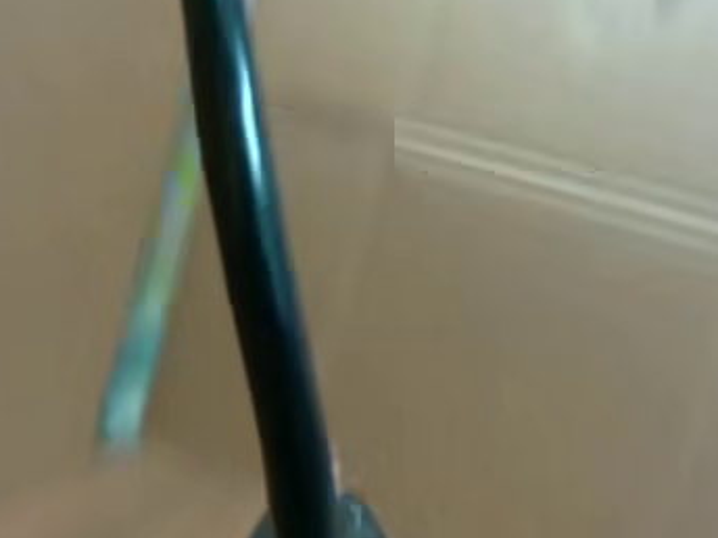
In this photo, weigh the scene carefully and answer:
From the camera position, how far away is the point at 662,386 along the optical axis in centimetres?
67.4

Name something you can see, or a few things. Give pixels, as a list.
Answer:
- black cord (245,217)

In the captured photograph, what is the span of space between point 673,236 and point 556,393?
191mm

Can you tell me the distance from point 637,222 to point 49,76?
550mm

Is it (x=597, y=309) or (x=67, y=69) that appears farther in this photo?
(x=597, y=309)

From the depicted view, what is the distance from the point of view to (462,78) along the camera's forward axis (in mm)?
710

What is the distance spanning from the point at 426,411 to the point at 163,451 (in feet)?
1.107

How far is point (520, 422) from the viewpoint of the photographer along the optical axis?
2.335 feet

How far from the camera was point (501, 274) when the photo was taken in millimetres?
709

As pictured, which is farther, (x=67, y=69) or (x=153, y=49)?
(x=153, y=49)

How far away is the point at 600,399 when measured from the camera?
0.690 m

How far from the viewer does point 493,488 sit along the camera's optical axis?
72.3 centimetres

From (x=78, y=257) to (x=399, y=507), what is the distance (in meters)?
0.434

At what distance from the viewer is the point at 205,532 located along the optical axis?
0.714m

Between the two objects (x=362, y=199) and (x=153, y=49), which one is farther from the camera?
(x=362, y=199)

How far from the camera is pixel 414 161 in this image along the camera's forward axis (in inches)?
28.64

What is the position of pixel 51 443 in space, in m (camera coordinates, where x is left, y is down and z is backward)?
(0.323, 0.183, -0.692)

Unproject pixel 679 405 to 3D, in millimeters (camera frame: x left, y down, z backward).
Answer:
(-312, 134, -671)
